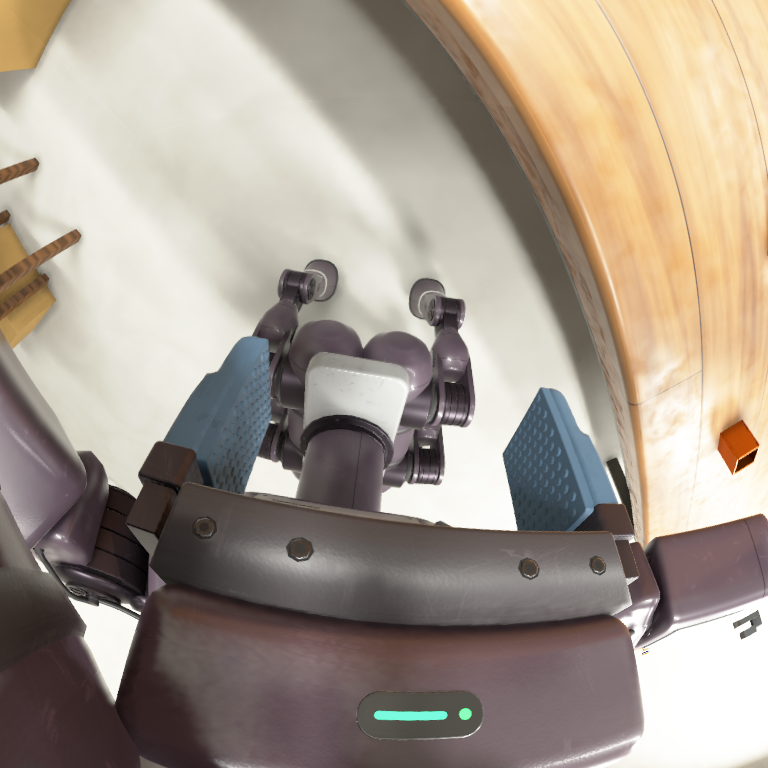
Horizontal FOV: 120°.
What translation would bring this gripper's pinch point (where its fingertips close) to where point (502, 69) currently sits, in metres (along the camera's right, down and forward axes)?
(0.081, -0.238, 0.057)

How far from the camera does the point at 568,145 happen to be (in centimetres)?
21.7

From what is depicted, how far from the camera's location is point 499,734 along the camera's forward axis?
0.116 ft

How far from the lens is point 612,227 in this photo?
25.5cm

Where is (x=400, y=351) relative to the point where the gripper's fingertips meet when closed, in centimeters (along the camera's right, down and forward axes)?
(2.5, -6.8, 55.4)

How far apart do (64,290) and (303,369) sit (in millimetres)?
1421

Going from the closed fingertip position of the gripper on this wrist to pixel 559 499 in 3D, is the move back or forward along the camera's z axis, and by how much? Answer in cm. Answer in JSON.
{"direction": "back", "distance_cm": 3.5}

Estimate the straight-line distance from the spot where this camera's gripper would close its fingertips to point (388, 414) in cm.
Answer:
55.6

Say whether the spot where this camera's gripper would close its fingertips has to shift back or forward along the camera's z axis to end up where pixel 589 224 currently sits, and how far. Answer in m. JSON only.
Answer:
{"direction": "forward", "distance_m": 0.126}

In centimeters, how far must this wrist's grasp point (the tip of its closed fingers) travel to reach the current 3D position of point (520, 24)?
28.5

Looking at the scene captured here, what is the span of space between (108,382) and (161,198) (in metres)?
1.05

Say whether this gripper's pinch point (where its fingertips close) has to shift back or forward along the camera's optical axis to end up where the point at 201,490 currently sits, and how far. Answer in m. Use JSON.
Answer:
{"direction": "back", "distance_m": 0.069}

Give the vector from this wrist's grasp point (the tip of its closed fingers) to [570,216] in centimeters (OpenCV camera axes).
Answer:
(15.6, -15.2, 13.5)

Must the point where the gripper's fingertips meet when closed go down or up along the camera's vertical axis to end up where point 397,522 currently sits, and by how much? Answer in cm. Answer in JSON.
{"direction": "down", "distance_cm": 1.9}

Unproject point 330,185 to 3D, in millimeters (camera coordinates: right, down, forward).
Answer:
(-156, -578, 950)

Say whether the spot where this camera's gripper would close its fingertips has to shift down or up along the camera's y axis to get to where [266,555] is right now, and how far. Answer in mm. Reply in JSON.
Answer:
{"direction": "down", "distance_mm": 22}

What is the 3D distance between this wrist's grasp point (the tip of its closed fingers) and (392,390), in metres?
0.52

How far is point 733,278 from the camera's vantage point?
10.20 inches

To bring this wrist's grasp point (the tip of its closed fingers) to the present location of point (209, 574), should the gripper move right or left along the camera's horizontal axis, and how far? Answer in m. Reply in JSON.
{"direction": "left", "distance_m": 0.035}

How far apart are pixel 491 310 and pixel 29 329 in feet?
6.89
